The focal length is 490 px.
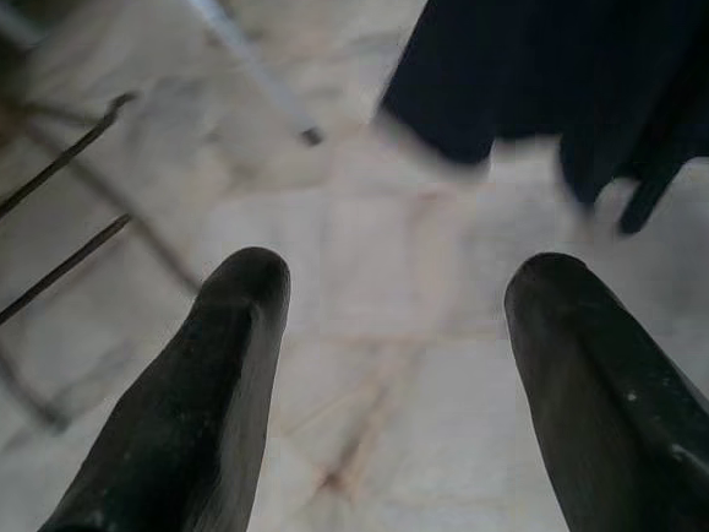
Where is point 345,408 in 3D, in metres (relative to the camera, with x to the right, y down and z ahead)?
(-0.012, 0.223, 0.771)

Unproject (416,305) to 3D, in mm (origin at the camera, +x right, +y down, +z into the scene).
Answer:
(101, 64, 786)

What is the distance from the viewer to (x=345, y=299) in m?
0.824

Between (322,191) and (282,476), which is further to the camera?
(322,191)

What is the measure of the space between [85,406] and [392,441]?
585 millimetres

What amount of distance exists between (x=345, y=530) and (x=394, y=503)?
0.273ft

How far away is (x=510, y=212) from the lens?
78.3 centimetres

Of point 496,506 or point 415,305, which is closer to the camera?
point 496,506

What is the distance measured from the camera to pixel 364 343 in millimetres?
795

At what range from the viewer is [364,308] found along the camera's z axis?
81.1cm

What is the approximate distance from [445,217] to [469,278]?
0.111 metres

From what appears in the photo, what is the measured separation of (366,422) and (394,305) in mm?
186

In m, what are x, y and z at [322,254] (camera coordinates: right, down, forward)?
(-0.054, -0.020, 0.857)

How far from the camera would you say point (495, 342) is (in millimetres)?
734

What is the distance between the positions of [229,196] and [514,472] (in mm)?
680

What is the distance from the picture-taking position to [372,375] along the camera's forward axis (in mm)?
774

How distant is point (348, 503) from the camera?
2.379ft

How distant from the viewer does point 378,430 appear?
745mm

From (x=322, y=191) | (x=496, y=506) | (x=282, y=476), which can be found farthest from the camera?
(x=322, y=191)

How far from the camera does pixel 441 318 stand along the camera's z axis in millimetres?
770

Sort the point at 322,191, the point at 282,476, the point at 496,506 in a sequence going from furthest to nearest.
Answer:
the point at 322,191, the point at 282,476, the point at 496,506

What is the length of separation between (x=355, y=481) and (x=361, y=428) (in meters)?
0.075
